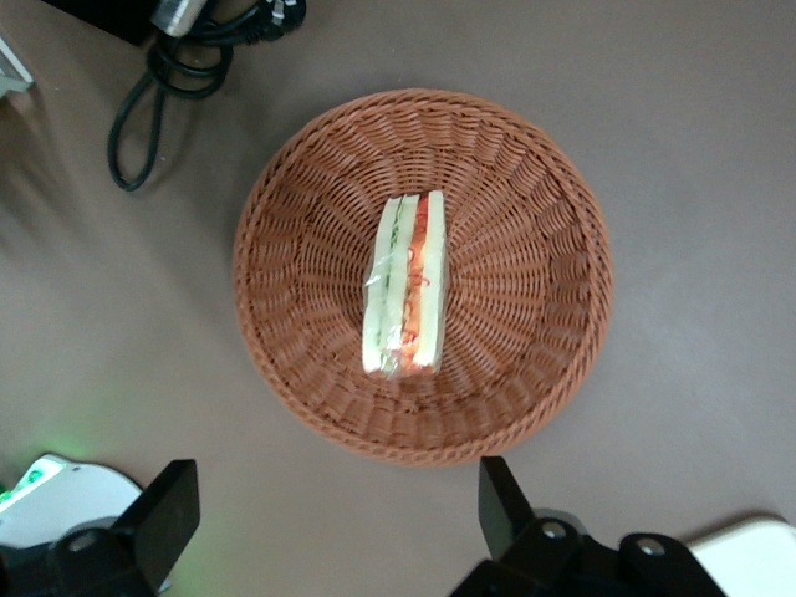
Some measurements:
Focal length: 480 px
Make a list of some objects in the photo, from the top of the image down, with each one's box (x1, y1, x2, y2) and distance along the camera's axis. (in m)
brown wicker basket: [234, 90, 612, 465]; 0.400 m
wrapped sandwich: [362, 190, 447, 378]; 0.316 m

